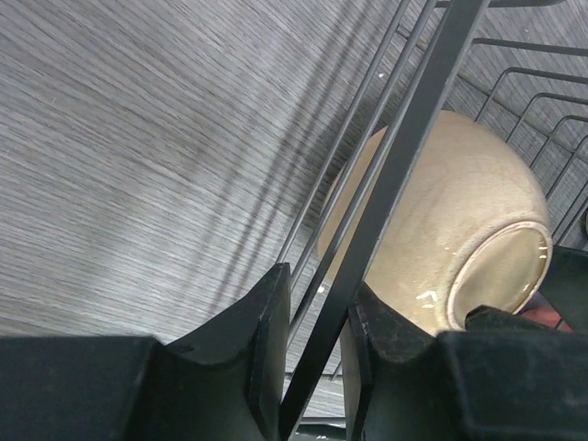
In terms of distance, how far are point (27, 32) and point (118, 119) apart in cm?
4.1

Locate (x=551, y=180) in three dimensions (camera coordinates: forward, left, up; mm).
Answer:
(277, -189, 29)

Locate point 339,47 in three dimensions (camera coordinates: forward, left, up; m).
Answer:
(0.186, -0.022, 0.082)

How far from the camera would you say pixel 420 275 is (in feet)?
0.494

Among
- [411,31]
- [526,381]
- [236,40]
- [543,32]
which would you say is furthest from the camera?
[543,32]

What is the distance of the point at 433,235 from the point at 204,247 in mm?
117

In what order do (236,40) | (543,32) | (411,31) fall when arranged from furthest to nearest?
(543,32) → (411,31) → (236,40)

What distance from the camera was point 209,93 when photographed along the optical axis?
0.177 meters

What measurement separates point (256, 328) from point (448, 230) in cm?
9.3

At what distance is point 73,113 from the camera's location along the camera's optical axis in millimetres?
164

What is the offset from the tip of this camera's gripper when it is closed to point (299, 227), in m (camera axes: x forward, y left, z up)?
(0.072, 0.003, 0.015)

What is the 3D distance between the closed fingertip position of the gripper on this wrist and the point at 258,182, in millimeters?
70

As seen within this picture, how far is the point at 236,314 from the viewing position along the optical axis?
0.091 m

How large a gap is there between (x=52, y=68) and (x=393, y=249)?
0.147 meters

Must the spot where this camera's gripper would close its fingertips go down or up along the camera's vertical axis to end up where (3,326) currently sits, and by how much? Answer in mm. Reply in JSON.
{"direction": "down", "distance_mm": 31}

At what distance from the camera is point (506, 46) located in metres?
0.212

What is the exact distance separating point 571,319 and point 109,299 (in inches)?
9.62

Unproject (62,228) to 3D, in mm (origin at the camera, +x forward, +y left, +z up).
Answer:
(182, 102, -3)

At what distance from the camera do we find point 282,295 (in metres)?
0.111

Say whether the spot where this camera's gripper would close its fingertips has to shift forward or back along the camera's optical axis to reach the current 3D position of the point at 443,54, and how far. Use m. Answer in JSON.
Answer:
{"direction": "back", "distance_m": 0.066}

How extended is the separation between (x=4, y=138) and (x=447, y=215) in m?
0.173

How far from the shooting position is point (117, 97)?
0.166 m

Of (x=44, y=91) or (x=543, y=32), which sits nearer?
(x=44, y=91)

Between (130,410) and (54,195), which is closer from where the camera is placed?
(130,410)

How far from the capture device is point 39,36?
14.9cm

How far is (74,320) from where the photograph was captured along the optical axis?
20.3 cm
